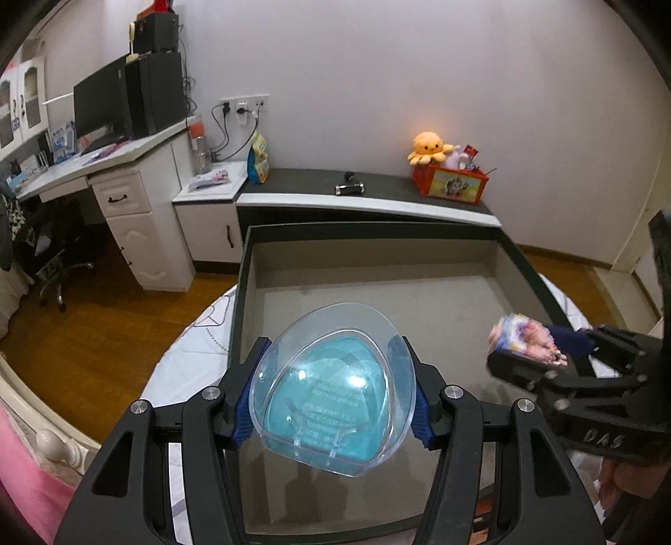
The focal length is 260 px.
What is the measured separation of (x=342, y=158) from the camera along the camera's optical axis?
46.39 inches

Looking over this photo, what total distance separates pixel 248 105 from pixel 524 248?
1967mm

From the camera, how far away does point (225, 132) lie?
3.477 ft

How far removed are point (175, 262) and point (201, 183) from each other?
1.214 feet

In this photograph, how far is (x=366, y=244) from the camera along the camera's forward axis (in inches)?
9.65

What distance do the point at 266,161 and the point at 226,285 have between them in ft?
2.026

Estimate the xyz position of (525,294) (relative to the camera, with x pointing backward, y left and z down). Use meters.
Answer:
(-0.215, -0.207, 0.020)

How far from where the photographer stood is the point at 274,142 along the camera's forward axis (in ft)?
3.680

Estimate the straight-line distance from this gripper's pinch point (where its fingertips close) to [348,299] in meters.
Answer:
0.108

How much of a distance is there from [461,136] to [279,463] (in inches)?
55.64

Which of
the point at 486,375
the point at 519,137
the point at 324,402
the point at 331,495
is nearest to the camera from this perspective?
the point at 324,402

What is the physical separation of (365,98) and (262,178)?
0.603 meters

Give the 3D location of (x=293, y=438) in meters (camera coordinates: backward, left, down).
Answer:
(-0.075, 0.012, 0.055)

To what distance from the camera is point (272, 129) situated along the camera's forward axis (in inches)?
42.30

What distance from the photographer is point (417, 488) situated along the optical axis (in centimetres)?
12.0

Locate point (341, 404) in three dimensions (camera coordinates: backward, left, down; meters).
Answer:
(-0.086, -0.004, 0.047)

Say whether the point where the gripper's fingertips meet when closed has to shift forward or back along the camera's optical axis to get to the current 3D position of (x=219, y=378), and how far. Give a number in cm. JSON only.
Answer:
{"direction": "forward", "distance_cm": 4.3}

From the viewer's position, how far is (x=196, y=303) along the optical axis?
3.593 feet

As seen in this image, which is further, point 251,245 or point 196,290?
point 196,290

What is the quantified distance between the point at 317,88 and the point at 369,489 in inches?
50.17

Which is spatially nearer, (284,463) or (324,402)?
(324,402)

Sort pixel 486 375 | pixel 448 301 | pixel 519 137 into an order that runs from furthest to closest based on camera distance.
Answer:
pixel 519 137, pixel 448 301, pixel 486 375

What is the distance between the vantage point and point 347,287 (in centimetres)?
24.7

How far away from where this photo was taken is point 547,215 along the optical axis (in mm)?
1289

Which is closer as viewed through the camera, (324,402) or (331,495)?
(324,402)

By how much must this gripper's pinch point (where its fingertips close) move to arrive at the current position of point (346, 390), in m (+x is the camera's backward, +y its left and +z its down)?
(0.040, -0.007, 0.009)

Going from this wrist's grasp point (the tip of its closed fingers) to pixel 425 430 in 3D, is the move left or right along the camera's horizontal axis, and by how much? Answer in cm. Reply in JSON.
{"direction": "right", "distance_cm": 3.1}
